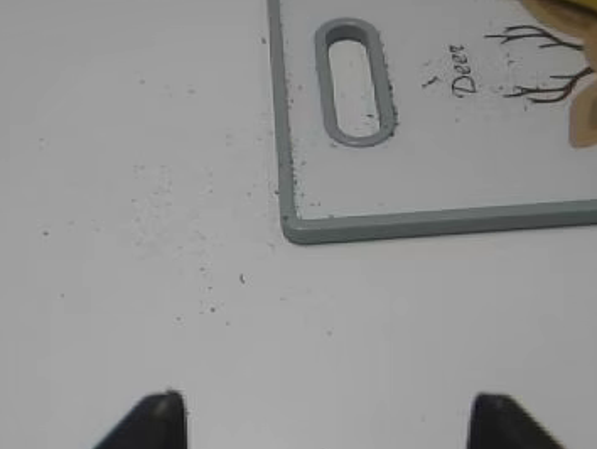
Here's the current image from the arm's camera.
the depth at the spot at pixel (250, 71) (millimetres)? 498 millimetres
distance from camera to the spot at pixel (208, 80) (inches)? 19.5 inches
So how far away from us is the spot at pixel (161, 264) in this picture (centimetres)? 41.2 centimetres
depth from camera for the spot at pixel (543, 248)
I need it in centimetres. 40.3 centimetres
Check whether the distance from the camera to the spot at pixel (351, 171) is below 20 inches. yes
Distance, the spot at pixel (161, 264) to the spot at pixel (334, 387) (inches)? 4.4 inches
